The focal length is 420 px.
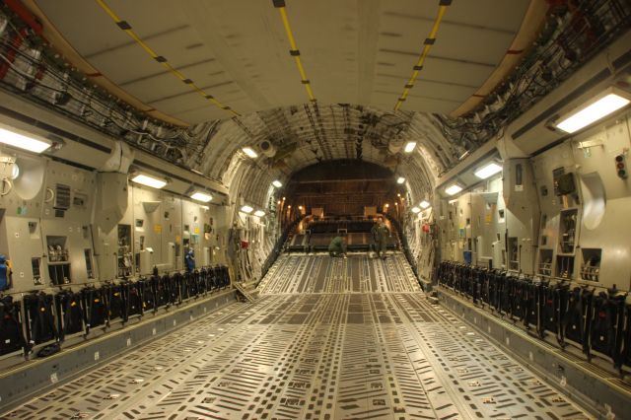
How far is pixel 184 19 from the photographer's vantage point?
4.79 meters

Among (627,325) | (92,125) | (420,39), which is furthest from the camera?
(92,125)

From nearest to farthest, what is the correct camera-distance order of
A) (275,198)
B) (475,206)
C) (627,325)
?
(627,325) < (475,206) < (275,198)

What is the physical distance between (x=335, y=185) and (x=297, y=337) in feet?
63.4

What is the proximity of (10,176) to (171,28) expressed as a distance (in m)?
3.13

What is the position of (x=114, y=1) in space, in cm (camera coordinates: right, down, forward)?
(-208, -217, 434)

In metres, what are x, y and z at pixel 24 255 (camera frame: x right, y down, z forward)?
(-4.13, 0.65, 5.93)

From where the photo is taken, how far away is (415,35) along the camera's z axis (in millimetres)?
5223

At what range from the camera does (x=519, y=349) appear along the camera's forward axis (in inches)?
257

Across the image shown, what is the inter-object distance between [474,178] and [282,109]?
6.35m

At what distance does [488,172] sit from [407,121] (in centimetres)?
390

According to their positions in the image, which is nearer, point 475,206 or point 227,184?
point 475,206

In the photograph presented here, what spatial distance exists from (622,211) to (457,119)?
522cm

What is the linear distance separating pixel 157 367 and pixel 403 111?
9.17m

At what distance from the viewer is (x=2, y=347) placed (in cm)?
518

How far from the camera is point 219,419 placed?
14.8 feet

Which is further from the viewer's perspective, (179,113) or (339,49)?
(179,113)

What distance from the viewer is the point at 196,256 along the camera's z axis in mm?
12211

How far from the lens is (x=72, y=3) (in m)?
4.42

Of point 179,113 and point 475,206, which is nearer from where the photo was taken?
point 179,113

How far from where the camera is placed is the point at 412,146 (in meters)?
13.7

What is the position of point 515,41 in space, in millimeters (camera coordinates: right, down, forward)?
(2646, -2228, 5539)

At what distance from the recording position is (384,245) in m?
19.1
